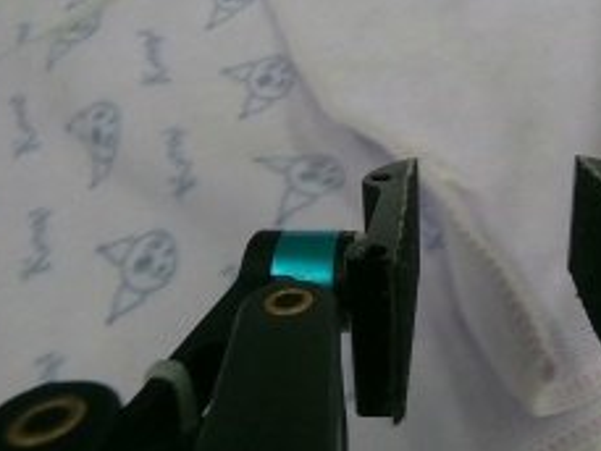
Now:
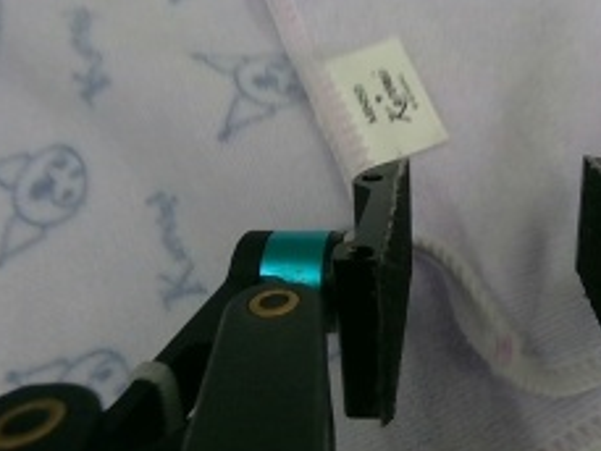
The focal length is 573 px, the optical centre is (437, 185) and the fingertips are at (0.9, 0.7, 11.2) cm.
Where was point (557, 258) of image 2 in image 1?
[551, 286]
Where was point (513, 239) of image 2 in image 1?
[513, 268]
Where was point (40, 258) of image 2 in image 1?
[141, 317]
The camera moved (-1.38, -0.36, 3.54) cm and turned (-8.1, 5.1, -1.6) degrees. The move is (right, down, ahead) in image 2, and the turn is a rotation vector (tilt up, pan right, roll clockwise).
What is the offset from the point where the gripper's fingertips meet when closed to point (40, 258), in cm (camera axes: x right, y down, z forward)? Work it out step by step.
Match in image 1: (141, 317)
Lens distortion: small
Corrected for the turn = (141, 317) rotated by (8.1, -5.1, 1.6) degrees = (78, 229)
Disparity in x = 78 - 40 = 38 px
Pixels from centre = 78 - 437 = -359 px
Depth = (focal length * move right - pixels from centre * move ahead) / disparity = (573 * (-1.38) - (-359) * 3.54) / 38 = (-790.74 - (-1270.86)) / 38 = 480.12 / 38 = 12.6 cm
Right of the camera = (x - centre x) * depth / focal length = (40 - 437) * 12.6 / 573 = -8.7 cm
Down from the camera = (y - centre y) * depth / focal length = (258 - 185) * 12.6 / 573 = 1.6 cm
Offset = (right, down, depth) - fingertips = (-8.7, 1.6, 12.6) - (0.9, 0.7, 11.2) = (-9.6, 0.9, 1.4) cm
Between the fingers? no
